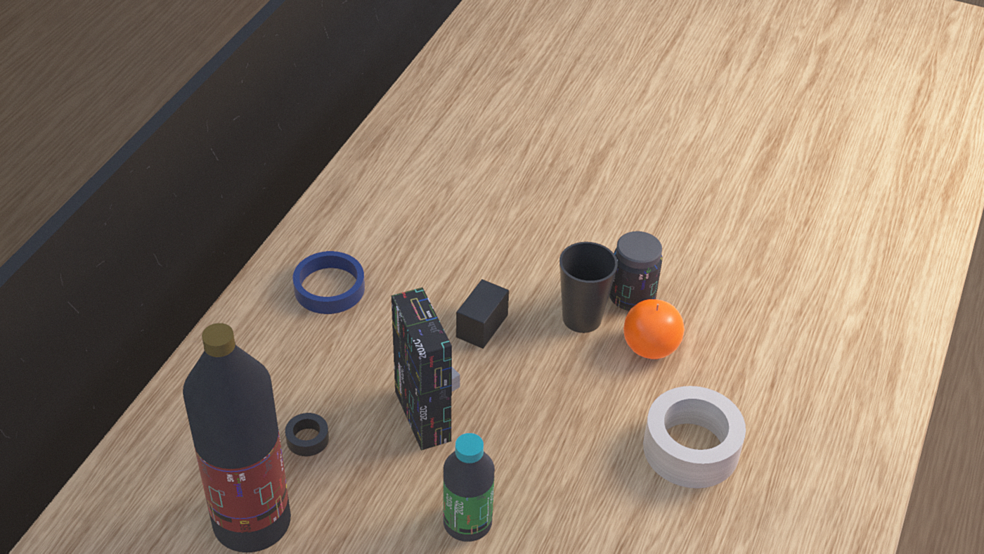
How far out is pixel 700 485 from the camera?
1.513m

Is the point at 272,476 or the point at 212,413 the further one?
the point at 272,476

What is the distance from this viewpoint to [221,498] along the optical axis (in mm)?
1372

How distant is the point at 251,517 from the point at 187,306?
55.8 cm

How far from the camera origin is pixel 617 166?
1.917 metres

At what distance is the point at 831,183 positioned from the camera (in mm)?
1903

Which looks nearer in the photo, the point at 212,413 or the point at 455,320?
the point at 212,413

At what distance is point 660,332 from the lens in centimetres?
160.7

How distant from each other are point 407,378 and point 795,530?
0.476 meters

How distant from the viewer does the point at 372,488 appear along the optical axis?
150.5 centimetres

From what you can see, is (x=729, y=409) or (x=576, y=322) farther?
(x=576, y=322)

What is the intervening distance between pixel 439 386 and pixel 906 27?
3.857 ft

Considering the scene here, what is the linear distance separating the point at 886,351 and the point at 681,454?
0.360 meters

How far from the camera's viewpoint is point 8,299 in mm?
1476

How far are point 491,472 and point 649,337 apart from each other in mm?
317

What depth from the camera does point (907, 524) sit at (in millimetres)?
2574

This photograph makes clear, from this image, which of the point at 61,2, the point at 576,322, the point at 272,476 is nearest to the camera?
the point at 272,476

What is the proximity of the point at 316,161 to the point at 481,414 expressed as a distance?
2.331 feet

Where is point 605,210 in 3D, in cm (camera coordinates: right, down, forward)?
(16.1, -9.4, 184.9)

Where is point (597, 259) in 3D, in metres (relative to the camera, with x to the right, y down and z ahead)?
(0.134, -0.023, 1.662)

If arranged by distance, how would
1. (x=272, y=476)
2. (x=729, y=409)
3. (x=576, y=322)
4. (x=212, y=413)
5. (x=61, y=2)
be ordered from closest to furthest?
1. (x=212, y=413)
2. (x=272, y=476)
3. (x=729, y=409)
4. (x=576, y=322)
5. (x=61, y=2)

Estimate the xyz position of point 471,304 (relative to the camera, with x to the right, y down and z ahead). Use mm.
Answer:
(-25, 35, 1646)

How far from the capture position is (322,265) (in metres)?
1.747
